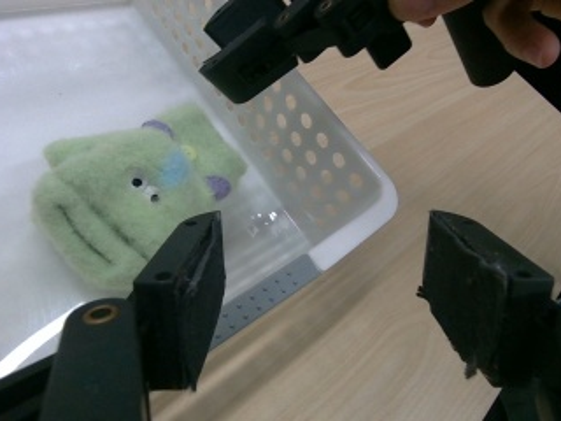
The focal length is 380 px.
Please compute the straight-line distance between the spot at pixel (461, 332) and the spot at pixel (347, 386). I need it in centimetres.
15.6 centimetres

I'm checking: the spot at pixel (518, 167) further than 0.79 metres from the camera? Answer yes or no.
no

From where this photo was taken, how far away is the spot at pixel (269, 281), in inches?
5.8 inches

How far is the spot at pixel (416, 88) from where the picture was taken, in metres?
0.390 metres

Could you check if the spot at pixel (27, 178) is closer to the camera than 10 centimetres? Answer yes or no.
no

